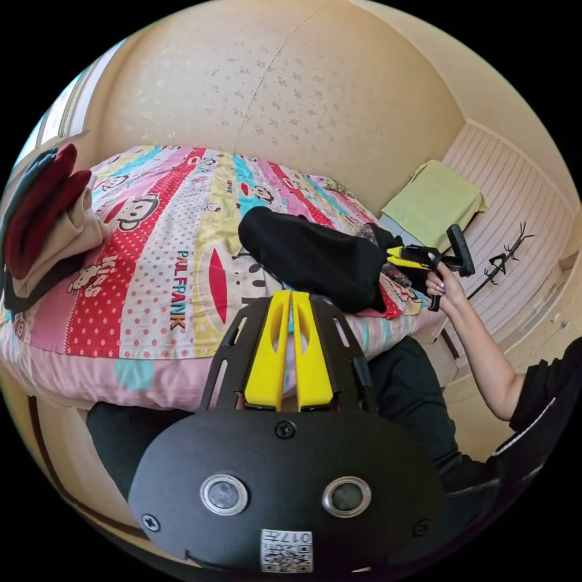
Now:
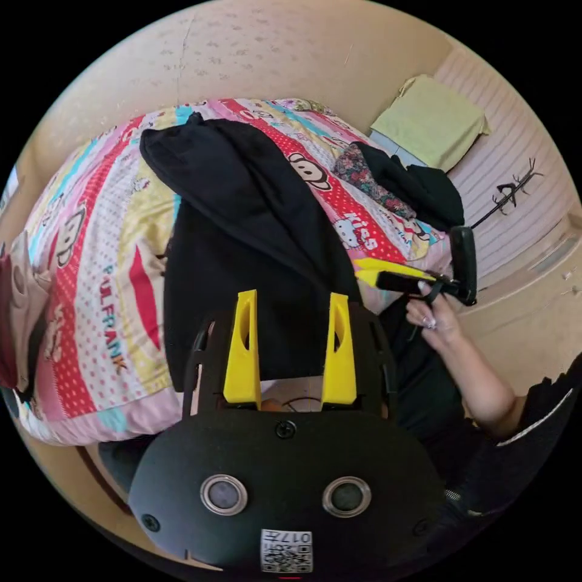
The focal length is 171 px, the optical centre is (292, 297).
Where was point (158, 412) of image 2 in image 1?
[194, 378]
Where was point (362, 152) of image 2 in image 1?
[373, 231]
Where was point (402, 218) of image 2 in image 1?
[399, 285]
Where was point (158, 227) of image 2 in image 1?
[230, 242]
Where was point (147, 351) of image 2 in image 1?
[212, 320]
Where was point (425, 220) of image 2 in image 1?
[419, 289]
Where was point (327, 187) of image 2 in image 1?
hidden
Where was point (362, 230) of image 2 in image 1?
hidden
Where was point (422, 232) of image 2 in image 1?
[415, 297]
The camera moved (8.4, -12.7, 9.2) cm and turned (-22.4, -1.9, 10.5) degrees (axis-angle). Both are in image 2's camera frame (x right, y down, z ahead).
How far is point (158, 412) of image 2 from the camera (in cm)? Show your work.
Same point in image 1: (194, 378)
Lens distortion: too large to triangulate
Depth ≈ 18.6 cm
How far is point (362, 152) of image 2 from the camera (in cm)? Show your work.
Same point in image 1: (373, 231)
Lens distortion: too large to triangulate
Depth ≈ 53.5 cm
